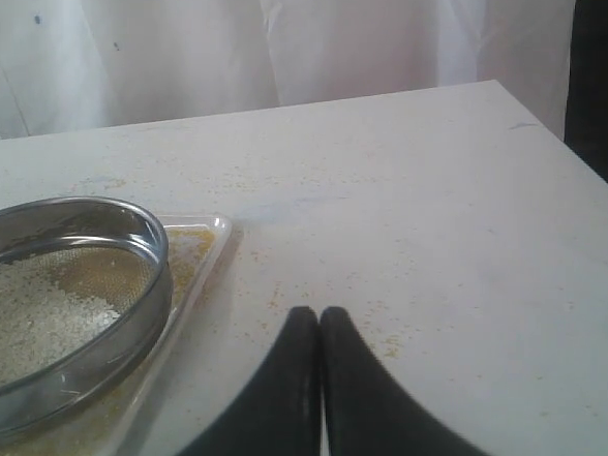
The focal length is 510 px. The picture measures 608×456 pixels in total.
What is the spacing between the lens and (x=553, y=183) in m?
0.476

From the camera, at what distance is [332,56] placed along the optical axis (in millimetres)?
741

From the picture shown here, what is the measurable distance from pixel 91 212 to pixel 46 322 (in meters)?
0.101

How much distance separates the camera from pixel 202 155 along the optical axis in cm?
60.8

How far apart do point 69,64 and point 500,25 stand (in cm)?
62.0

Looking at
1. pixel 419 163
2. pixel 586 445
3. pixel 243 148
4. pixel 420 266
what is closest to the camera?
pixel 586 445

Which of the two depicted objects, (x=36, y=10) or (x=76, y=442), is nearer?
(x=76, y=442)

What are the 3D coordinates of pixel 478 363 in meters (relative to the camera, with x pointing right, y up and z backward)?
(0.108, -0.084, -0.320)

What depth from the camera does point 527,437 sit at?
0.277 meters

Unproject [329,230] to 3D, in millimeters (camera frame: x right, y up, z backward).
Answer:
(23, -2, -454)

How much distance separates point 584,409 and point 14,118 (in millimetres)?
822

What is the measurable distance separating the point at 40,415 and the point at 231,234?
0.210m

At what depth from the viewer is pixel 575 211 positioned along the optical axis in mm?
436

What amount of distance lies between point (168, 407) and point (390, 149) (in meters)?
0.366

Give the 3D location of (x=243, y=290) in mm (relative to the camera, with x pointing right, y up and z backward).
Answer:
(-47, -48, -398)

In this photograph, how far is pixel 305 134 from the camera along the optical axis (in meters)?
0.625

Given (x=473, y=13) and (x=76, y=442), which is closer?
(x=76, y=442)

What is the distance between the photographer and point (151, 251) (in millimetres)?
434

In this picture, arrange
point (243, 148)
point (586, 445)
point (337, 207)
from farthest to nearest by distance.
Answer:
point (243, 148), point (337, 207), point (586, 445)

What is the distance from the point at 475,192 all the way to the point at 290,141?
237 mm

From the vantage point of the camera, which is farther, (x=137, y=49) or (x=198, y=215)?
(x=137, y=49)

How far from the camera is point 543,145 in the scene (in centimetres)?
53.6

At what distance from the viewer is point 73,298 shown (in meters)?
0.404
